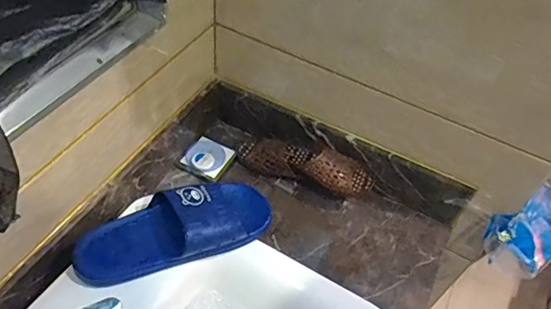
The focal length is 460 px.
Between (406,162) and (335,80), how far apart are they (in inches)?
7.60

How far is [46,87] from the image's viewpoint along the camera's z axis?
0.506m

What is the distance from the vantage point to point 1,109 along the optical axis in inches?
18.13

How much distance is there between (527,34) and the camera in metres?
0.572

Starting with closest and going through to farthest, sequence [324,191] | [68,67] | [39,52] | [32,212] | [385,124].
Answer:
[39,52] < [68,67] < [32,212] < [385,124] < [324,191]

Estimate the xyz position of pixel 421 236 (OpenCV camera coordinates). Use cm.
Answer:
(26.7, 15.0, 84.2)

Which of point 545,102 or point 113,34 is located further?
point 545,102

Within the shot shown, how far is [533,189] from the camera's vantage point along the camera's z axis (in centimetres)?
74.4

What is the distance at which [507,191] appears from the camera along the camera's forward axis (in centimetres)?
76.0

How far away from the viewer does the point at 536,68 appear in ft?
1.981

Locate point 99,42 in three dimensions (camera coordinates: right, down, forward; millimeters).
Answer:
(-210, -134, 553)

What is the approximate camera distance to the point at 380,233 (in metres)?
0.839

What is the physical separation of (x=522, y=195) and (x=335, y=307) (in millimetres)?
364

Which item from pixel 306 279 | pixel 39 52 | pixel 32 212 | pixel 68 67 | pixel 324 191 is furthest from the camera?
pixel 324 191

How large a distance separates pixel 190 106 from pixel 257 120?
0.148 meters

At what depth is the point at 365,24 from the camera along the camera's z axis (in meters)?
0.687

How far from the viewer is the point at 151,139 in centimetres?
79.0

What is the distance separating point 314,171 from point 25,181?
0.452 metres

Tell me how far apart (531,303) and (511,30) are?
4.320 ft

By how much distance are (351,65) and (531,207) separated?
1.429 feet

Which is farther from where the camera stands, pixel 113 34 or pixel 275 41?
pixel 275 41

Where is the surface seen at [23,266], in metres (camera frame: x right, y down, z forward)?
(-0.335, 0.148, 0.614)

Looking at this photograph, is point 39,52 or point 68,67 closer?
point 39,52
